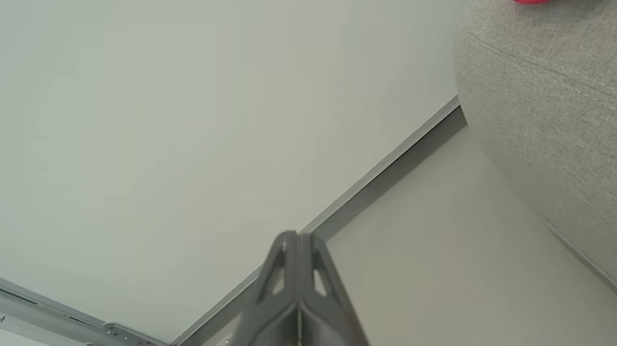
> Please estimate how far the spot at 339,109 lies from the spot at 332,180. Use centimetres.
13.9 centimeters
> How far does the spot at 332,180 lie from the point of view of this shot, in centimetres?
75.7 centimeters
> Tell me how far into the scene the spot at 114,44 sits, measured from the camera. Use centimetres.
56.9 centimeters
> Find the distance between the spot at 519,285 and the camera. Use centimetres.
51.9 centimeters
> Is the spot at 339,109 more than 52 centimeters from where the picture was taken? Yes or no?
yes
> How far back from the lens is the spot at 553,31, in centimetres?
26.7 centimeters
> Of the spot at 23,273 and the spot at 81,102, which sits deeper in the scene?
the spot at 23,273
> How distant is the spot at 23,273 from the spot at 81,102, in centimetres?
39.5 centimeters
